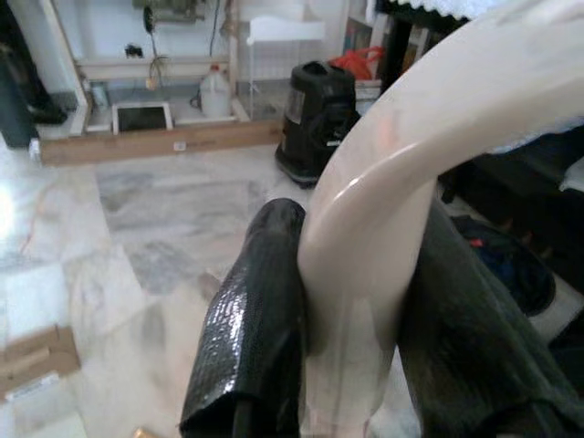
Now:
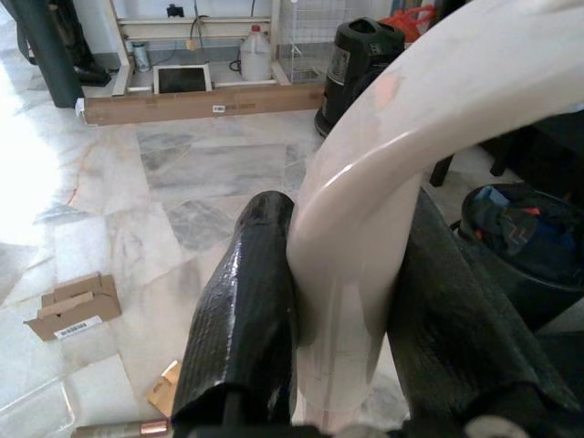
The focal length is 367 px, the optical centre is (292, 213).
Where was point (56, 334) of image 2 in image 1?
[6, 397]
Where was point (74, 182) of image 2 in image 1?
[28, 227]
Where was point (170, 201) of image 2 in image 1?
[131, 243]
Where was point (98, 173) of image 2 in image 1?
[54, 217]
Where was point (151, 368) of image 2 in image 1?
[115, 425]
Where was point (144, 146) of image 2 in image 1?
[103, 187]
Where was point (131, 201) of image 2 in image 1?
[91, 245]
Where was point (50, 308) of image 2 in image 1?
[1, 370]
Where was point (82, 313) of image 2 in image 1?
[37, 370]
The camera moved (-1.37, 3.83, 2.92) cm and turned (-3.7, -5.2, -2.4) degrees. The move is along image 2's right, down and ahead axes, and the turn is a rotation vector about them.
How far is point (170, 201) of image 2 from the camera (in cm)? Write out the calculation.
In image 1: (131, 243)
Lens distortion: small
With the camera's turn undone = (131, 243) rotated by (3.7, 5.2, 2.4) degrees = (169, 213)
Parallax in y = 213 - 201 = 12 px
Pixels from centre = 213 - 213 = 0 px
Depth = (focal length * move down - pixels from centre * move ahead) / parallax = (367 * 3.83 - 0 * 2.92) / 12 = (1405.61 - 0) / 12 = 1405.61 / 12 = 117.1 cm
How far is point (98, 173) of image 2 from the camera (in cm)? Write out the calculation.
In image 1: (54, 217)
Lens distortion: small
With the camera's turn undone = (54, 217) rotated by (3.7, 5.2, 2.4) degrees = (99, 185)
Parallax in y = 185 - 173 = 12 px
Pixels from centre = 185 - 213 = -28 px
Depth = (focal length * move down - pixels from centre * move ahead) / parallax = (367 * 3.83 - (-28) * 2.92) / 12 = (1405.61 - (-81.76)) / 12 = 1487.37 / 12 = 123.9 cm
